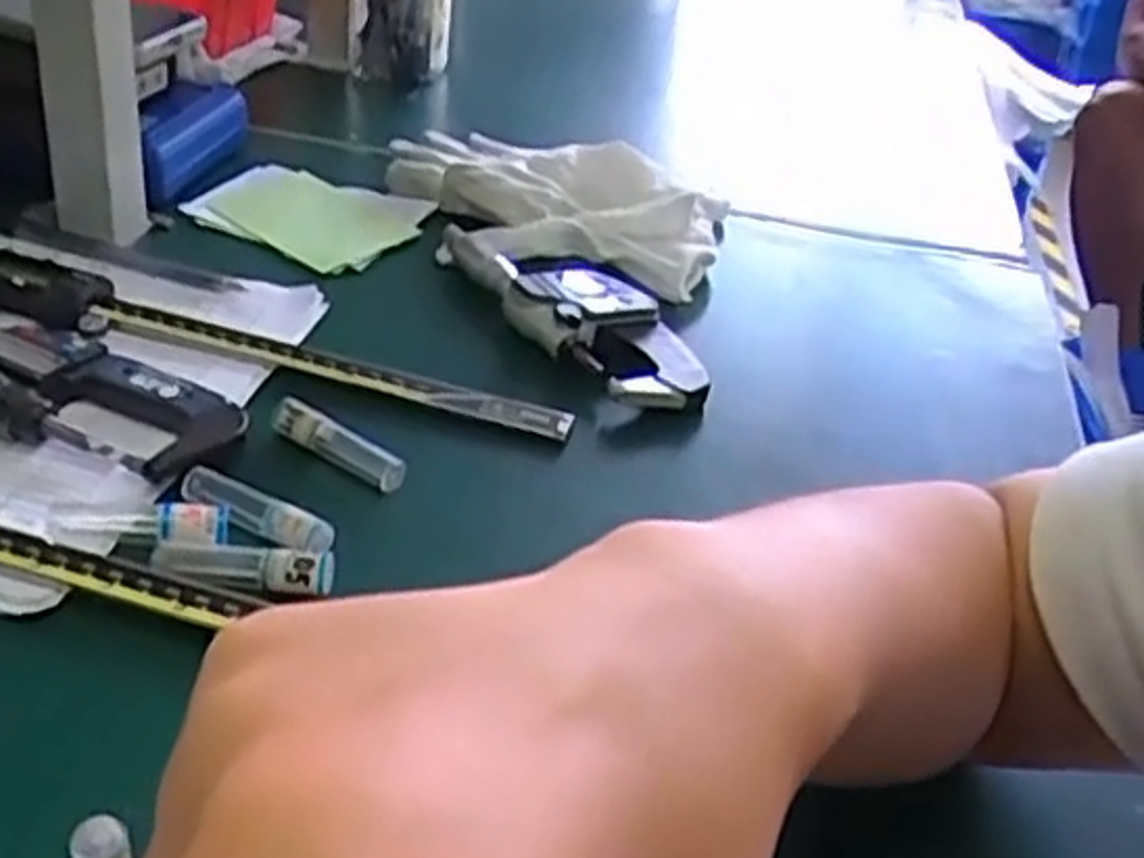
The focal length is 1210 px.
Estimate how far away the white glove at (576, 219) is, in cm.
62.8
